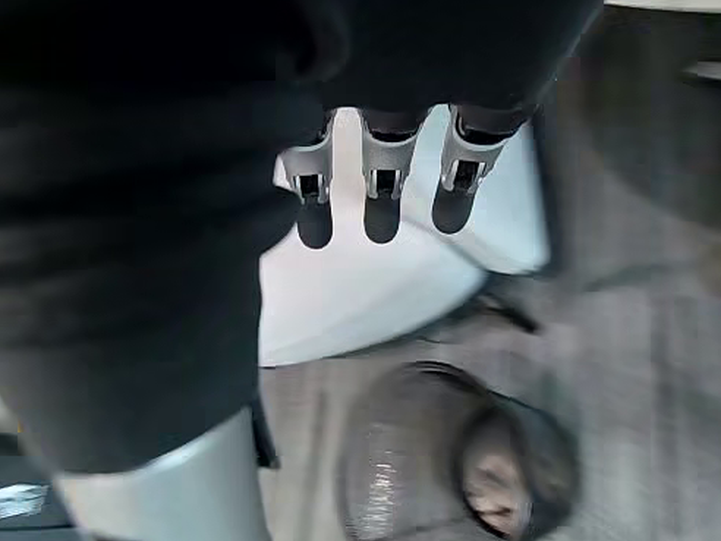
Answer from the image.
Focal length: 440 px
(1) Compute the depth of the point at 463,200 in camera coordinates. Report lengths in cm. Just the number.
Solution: 15.1
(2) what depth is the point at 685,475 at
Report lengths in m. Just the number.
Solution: 0.511
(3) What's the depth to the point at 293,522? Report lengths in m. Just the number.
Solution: 0.878
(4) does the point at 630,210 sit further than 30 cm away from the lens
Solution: yes
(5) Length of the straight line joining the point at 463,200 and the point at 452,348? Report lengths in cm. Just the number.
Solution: 63.8
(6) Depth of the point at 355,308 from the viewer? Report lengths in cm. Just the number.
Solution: 49.9
